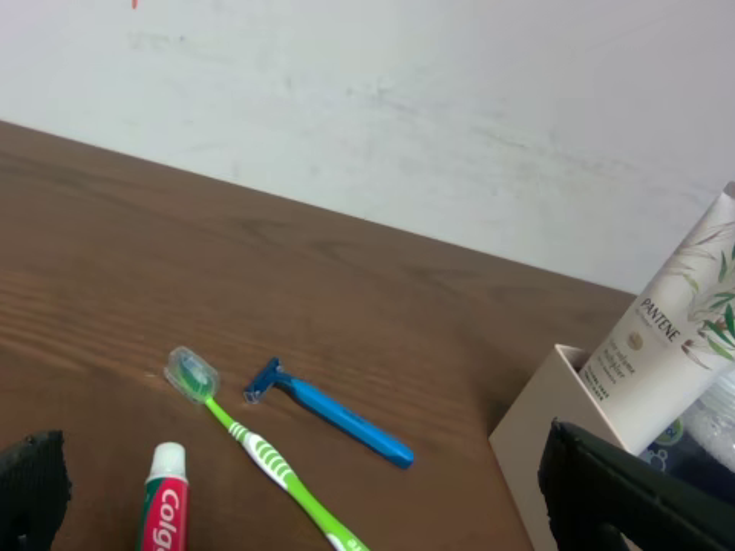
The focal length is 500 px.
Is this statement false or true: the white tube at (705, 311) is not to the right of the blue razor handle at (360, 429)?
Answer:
false
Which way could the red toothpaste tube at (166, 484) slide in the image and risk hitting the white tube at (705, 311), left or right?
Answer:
right
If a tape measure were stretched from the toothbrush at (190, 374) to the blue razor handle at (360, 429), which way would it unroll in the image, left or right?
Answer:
right
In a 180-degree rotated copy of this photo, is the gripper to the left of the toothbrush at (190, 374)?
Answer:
yes
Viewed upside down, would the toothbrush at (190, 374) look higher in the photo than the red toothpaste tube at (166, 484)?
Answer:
no
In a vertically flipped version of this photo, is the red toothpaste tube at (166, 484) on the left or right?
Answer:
left
